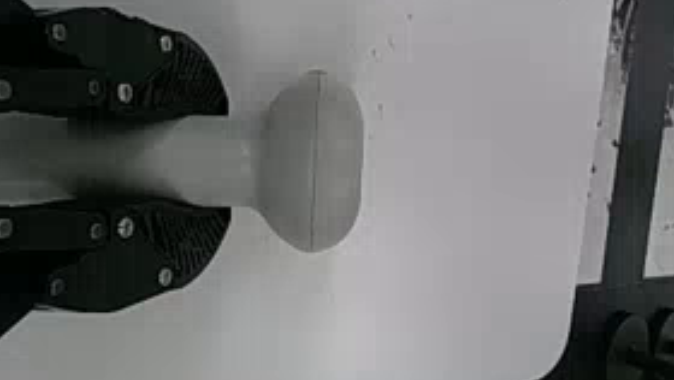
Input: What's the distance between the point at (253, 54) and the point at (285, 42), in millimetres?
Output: It's about 17 mm.
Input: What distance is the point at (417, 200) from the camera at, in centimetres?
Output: It's roughly 31.0 cm from the lens.
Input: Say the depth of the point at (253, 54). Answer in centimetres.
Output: 24.4 cm from the camera.
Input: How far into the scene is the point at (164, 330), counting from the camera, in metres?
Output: 0.245 m.
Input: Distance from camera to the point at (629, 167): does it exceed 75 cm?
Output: Yes
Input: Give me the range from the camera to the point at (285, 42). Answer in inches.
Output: It's 9.9 in away.
